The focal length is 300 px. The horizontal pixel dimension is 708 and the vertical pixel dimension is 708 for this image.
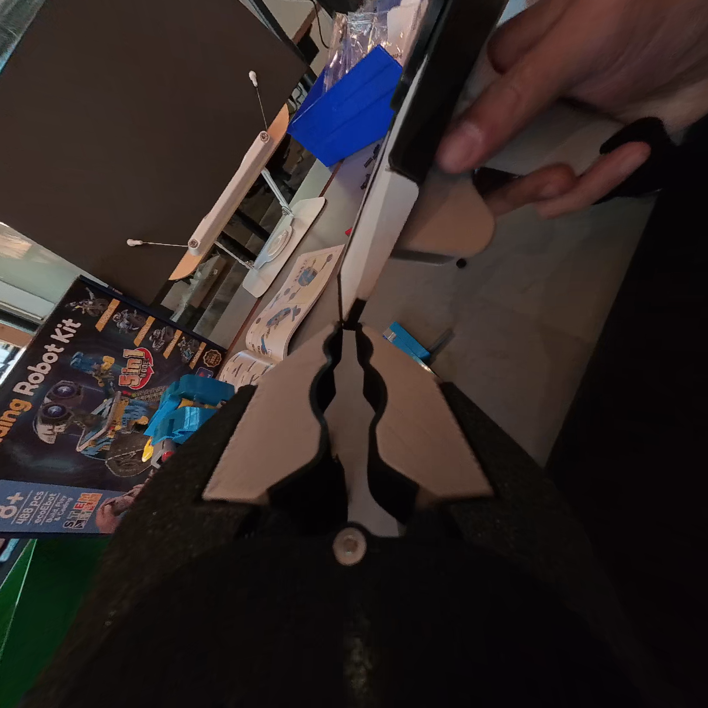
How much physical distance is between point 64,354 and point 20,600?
277 mm

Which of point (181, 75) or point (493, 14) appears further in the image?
point (181, 75)

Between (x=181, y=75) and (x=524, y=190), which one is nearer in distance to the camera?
(x=524, y=190)

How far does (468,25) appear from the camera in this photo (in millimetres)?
92

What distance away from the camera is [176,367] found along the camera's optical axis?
48.1cm

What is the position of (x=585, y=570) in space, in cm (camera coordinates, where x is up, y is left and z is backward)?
(-3.8, -4.1, -5.2)

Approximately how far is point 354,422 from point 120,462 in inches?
15.99

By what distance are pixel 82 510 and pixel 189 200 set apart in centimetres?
46.7

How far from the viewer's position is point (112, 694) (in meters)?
0.037

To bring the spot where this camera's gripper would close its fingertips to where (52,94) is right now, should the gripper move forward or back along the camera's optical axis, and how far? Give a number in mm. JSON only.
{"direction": "forward", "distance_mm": 237}

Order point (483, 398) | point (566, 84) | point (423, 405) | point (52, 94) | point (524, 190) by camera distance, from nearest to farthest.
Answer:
point (423, 405), point (566, 84), point (524, 190), point (483, 398), point (52, 94)

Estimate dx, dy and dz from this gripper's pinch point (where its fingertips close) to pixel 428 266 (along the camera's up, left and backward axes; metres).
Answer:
(0.068, -0.069, -0.124)

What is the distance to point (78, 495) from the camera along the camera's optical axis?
40.8cm

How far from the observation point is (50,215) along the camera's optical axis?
0.412 metres

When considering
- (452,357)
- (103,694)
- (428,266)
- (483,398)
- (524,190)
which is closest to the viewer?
(103,694)

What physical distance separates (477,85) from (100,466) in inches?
22.62

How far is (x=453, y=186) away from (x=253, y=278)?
56.1 centimetres

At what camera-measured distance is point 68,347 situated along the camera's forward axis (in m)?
0.385

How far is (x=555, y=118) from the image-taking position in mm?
130

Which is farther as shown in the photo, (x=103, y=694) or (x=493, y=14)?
(x=493, y=14)

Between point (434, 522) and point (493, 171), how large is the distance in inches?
6.65

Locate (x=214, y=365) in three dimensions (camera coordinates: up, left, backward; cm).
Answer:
(-2.0, 24.6, -52.4)

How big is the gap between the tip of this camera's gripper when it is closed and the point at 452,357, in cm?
9.6

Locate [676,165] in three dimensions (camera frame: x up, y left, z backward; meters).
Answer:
(0.100, -0.171, -0.158)

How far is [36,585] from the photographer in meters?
0.352

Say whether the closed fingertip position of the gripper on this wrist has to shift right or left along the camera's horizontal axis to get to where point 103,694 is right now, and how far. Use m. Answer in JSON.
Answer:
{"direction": "left", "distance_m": 0.031}

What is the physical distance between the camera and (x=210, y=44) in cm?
41.7
